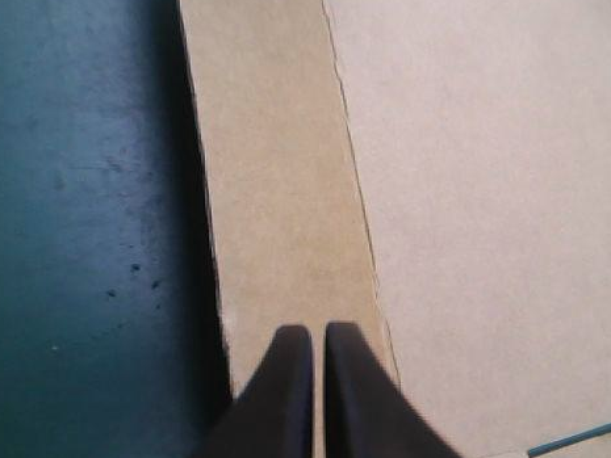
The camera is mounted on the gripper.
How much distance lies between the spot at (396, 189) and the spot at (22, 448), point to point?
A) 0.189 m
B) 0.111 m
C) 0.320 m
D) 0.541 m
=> A)
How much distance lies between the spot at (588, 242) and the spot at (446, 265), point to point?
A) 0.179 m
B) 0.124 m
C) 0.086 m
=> C)
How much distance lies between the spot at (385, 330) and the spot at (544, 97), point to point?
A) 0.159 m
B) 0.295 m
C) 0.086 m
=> A)
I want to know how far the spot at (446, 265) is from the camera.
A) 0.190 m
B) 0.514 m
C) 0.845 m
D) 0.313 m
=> D)
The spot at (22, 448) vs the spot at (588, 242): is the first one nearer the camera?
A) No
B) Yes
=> B)
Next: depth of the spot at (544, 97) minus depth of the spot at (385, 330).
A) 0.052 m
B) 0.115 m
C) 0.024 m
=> A)
